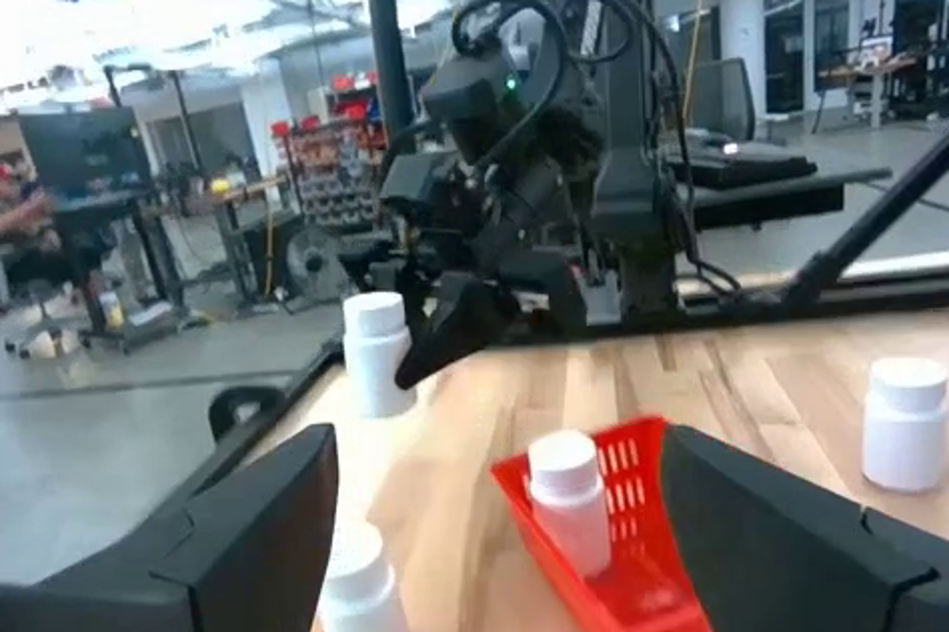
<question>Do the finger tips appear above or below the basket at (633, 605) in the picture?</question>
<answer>above</answer>
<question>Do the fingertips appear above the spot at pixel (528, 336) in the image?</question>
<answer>no</answer>
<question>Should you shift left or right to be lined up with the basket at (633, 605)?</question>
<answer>right</answer>
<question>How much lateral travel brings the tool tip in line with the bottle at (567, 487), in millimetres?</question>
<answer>right 53 mm</answer>
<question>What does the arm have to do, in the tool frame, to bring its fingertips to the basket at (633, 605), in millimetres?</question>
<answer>right 86 mm, down 183 mm and forward 166 mm</answer>
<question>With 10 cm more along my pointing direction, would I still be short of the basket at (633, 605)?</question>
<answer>yes</answer>
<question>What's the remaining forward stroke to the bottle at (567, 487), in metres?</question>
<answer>0.191 m</answer>
